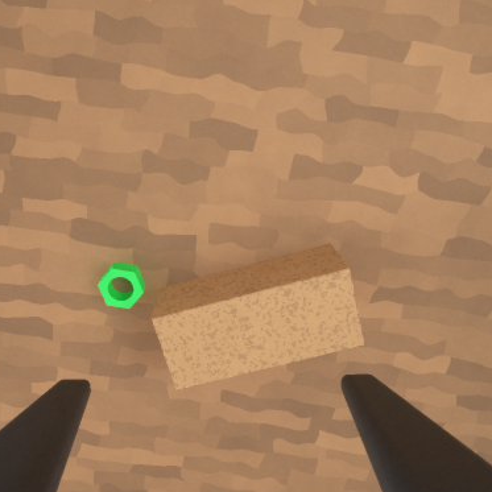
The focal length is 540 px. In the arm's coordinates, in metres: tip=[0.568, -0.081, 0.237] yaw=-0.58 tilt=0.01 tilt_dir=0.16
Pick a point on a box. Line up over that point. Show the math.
Box: at (257, 317)
Spot straight below the gripper: (207, 166)
Offset right in the picture ≈ 0.033 m
Offset up in the picture ≈ -0.100 m
Picture right, in the arm's axes = (cos(yaw), sin(yaw)) = (cos(-0.58), sin(-0.58)) = (0.836, -0.548)
Picture up, in the arm's axes = (-sin(yaw), cos(yaw)) = (0.548, 0.836)
Move = offset right × picture right + offset up × picture up = 0.033 × (0.836, -0.548) + (-0.100) × (0.548, 0.836) = (-0.027, -0.102) m
New position = tip + move = (0.568, -0.081) + (-0.027, -0.102) = (0.541, -0.183) m
Distance to move = √((-0.027)² + (-0.102)²) = 0.106 m
Lined up already (within 0.02 m)? 0.106 ≥ 0.02, so no
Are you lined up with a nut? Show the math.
Nut: at (116, 296)
Spot straight below the gripper: (207, 166)
Offset right in the picture ≈ -0.078 m
Offset up in the picture ≈ -0.102 m
Picture right, in the arm's axes = (cos(yaw), sin(yaw)) = (cos(-0.58), sin(-0.58)) = (0.836, -0.548)
Picture up, in the arm's axes = (-sin(yaw), cos(yaw)) = (0.548, 0.836)
Move = offset right × picture right + offset up × picture up = -0.078 × (0.836, -0.548) + (-0.102) × (0.548, 0.836) = (-0.121, -0.043) m
New position = tip + move = (0.568, -0.081) + (-0.121, -0.043) = (0.447, -0.124) m
Distance to move = √((-0.121)² + (-0.043)²) = 0.128 m
Lined up (within 0.02 m)? 0.128 ≥ 0.02, so no
